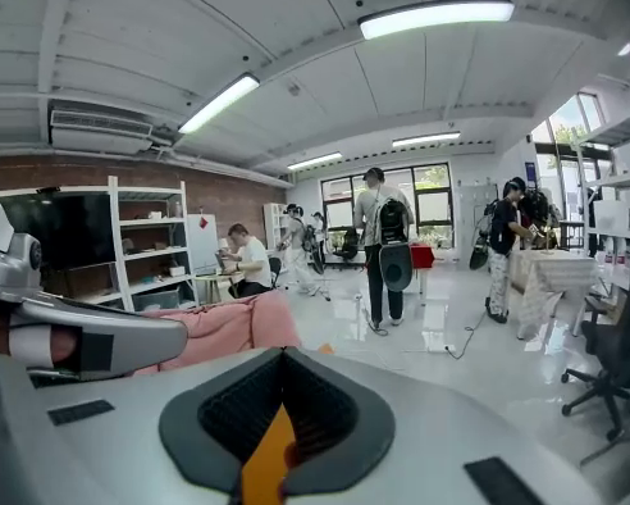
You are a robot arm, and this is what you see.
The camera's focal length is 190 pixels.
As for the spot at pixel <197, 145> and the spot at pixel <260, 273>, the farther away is the spot at pixel <197, 145>.
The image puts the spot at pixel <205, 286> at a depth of 258 centimeters.
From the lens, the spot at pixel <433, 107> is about 242 centimeters away.
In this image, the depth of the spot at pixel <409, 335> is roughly 181 centimeters.
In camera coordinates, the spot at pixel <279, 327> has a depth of 61 centimeters.
